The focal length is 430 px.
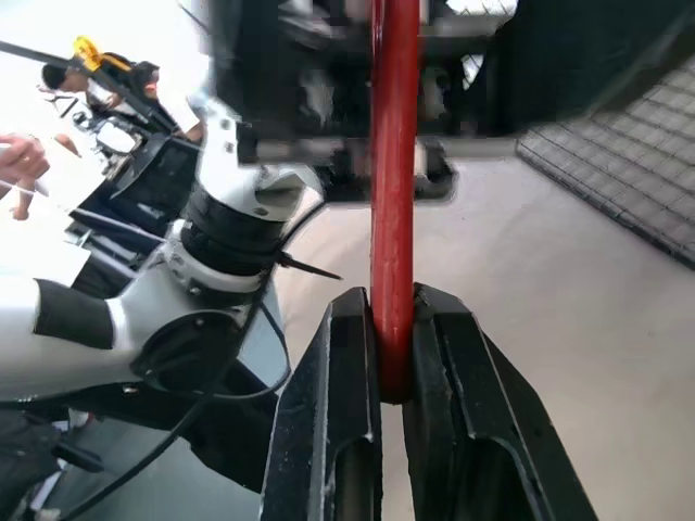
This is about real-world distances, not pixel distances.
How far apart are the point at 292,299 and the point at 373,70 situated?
0.29 meters

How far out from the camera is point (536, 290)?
0.24 meters

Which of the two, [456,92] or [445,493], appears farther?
[456,92]

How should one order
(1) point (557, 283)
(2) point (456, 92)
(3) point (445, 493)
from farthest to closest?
(1) point (557, 283), (2) point (456, 92), (3) point (445, 493)

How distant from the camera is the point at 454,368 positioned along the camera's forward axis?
0.213 feet

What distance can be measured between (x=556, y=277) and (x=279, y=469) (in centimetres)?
21.9

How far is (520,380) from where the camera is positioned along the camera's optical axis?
0.215ft

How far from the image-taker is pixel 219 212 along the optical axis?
0.797 ft

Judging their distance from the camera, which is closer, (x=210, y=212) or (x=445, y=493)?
(x=445, y=493)

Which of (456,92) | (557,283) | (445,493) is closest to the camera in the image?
(445,493)

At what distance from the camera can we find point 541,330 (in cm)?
22.2

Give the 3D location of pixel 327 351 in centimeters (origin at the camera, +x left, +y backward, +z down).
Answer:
(0.2, -7.0, 1.5)

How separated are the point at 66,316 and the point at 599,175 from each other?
1.067 ft

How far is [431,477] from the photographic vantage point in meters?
0.06

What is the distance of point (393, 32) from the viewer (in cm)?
7.6

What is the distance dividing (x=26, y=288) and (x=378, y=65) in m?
0.25

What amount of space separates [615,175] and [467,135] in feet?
0.63

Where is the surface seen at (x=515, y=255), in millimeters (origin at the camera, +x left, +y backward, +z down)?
(-105, -261, -2)

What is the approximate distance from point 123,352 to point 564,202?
28.7cm

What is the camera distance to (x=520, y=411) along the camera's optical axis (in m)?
0.06

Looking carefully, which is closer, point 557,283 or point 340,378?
point 340,378

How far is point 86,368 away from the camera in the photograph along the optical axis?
0.25 meters

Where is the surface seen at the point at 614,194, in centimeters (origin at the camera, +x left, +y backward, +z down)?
(-15.5, -24.3, -3.6)
